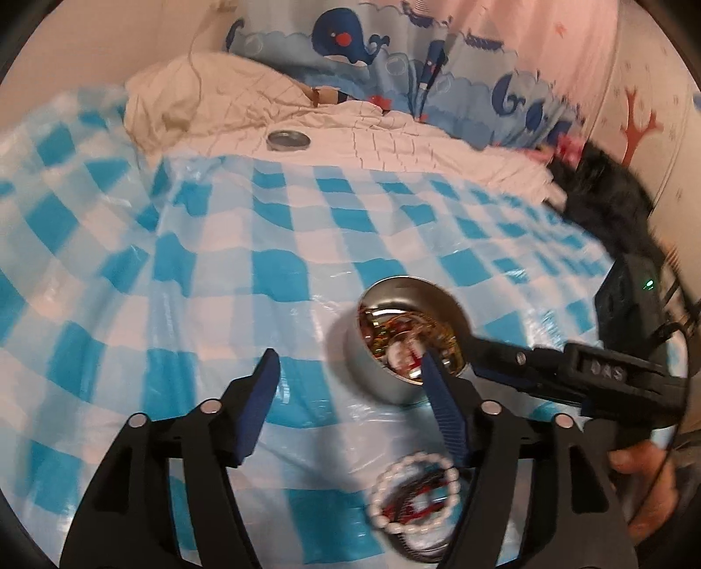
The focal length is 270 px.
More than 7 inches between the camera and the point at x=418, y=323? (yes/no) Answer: Yes.
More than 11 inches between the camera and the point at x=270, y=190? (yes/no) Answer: Yes.
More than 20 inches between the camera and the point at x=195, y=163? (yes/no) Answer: No.
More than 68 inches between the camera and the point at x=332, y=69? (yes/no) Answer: No.
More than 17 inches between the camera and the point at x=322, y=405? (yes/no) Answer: No.
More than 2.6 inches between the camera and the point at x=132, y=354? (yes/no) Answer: Yes.
